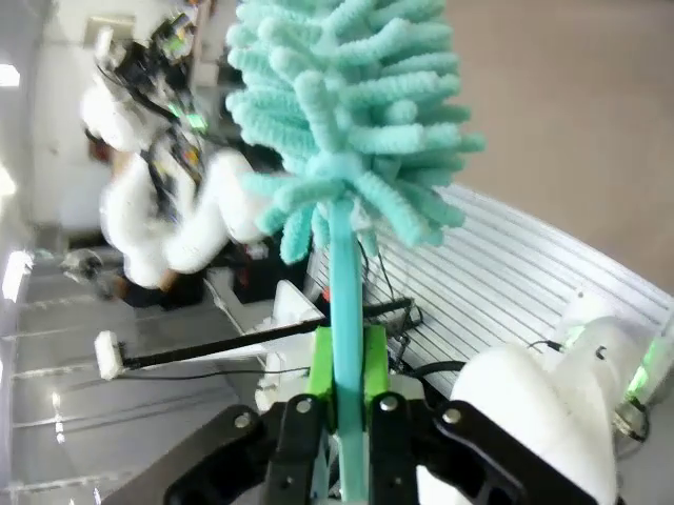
Not the pixel distance, the real one: how far is the spot at pixel (30, 105) from the spot at pixel (60, 247), in meters? Just the number.
2.25
Estimate the camera's range to the spot at pixel (30, 105). [meters] Just the number.
3.96
Tell me if the spot at pixel (443, 293) is farther away than the spot at pixel (566, 109). Return a boolean.
True
Tell me whether the spot at pixel (345, 316) is closer to the camera than the spot at pixel (215, 397). Return a boolean.
True
